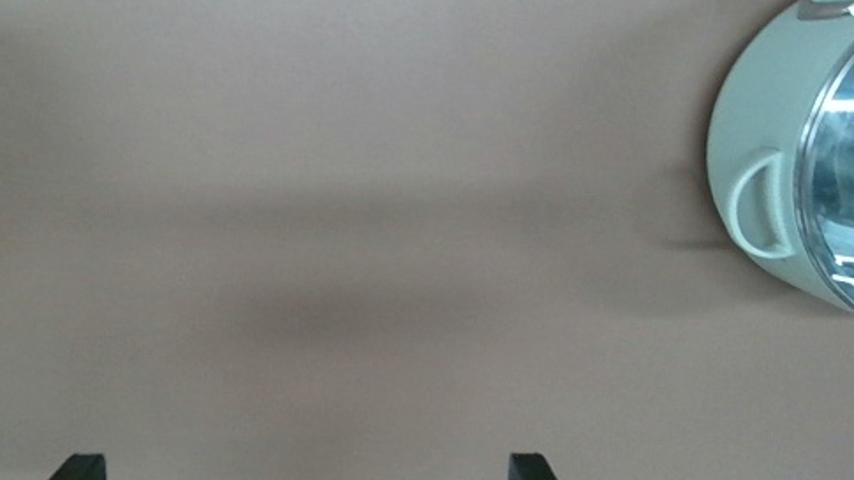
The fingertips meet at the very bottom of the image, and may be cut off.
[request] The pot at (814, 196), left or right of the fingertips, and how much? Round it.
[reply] Roughly 30 centimeters right.
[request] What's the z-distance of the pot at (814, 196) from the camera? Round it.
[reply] It's roughly 43 centimeters from the lens.
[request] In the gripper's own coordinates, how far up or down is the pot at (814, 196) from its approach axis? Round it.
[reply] Should be 5 centimeters up.
